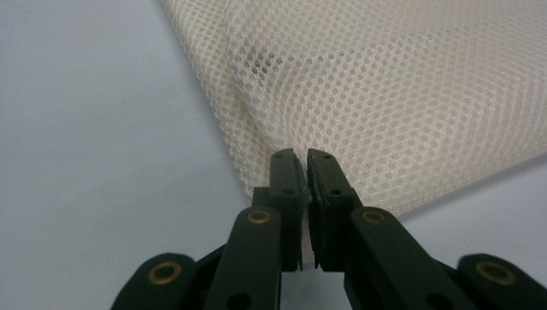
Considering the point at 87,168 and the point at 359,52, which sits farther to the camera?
the point at 359,52

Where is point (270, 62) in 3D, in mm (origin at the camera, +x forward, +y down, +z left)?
(132, -44, 2)

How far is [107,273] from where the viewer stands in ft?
0.342

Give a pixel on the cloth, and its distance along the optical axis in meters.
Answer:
(387,83), 0.142 meters

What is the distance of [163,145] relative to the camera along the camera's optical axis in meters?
0.129

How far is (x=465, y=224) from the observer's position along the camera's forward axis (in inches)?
4.92

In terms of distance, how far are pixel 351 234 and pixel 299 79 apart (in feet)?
0.275

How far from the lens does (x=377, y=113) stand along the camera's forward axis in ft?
0.423

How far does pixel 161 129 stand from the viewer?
0.432ft

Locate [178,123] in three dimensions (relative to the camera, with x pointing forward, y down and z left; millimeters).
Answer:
(134, -15, 46)

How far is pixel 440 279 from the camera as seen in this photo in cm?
5.0

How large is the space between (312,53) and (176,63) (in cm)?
7.2

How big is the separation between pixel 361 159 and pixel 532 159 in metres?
0.100

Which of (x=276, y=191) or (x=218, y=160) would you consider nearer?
(x=276, y=191)

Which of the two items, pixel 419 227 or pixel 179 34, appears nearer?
pixel 419 227

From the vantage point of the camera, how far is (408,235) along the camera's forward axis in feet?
0.204

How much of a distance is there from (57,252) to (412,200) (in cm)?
13.7

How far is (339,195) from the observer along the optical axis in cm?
7.3
